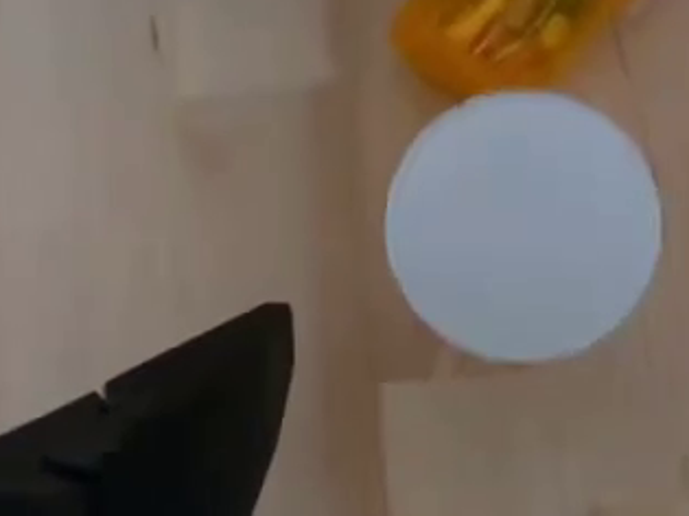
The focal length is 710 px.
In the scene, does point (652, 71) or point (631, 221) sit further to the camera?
point (652, 71)

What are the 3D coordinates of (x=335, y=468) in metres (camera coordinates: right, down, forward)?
(-0.001, 0.052, 0.182)

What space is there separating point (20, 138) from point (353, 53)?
9.1 cm

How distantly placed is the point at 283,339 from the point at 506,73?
96 mm

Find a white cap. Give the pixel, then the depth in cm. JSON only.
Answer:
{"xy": [521, 226], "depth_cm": 11.2}

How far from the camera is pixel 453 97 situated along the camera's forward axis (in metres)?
0.184

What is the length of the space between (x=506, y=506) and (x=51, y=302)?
0.127 metres

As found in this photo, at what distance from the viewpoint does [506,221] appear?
112 millimetres

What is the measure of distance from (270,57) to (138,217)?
5.5cm

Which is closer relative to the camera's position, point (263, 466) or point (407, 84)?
point (263, 466)

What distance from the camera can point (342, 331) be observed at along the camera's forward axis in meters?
0.185

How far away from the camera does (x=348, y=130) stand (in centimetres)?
19.0

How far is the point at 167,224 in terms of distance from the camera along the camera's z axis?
194mm

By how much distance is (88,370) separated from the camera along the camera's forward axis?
0.193 meters

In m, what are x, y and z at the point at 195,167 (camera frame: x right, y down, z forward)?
(-0.038, -0.024, 0.195)

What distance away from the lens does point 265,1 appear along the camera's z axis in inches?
7.75

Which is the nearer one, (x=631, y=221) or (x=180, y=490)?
(x=180, y=490)

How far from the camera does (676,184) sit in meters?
0.176
